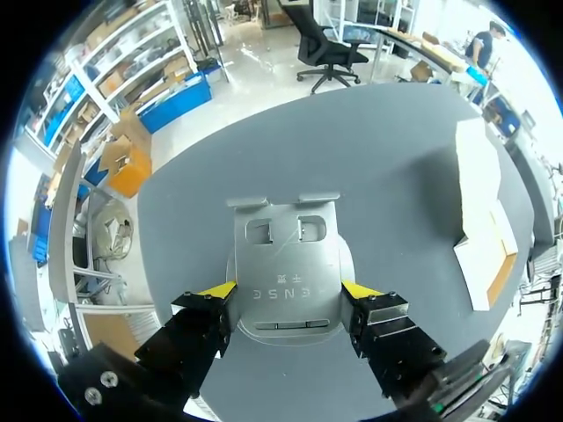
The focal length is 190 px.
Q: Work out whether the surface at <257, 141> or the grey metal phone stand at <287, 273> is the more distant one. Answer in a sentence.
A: The surface at <257, 141> is more distant.
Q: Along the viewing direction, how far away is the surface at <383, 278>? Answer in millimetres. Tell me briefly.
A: Roughly 226 millimetres from the viewpoint.
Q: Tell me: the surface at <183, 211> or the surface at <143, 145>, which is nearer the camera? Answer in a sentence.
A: That's the surface at <183, 211>.
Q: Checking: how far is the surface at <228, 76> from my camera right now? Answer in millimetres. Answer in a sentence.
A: The camera is 1739 millimetres from the surface at <228, 76>.
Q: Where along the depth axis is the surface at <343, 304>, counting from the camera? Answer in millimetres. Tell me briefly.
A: About 97 millimetres.
